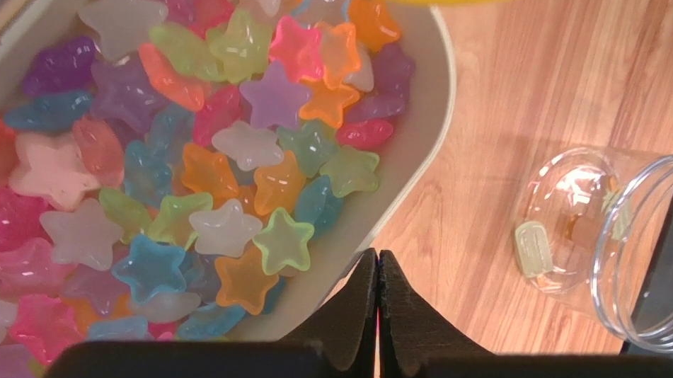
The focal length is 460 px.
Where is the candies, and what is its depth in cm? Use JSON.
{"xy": [187, 169], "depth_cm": 13.3}
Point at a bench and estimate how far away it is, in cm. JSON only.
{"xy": [560, 63], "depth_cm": 21.7}
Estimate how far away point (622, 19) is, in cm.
22.8
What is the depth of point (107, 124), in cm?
12.6
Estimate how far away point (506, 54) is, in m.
0.203
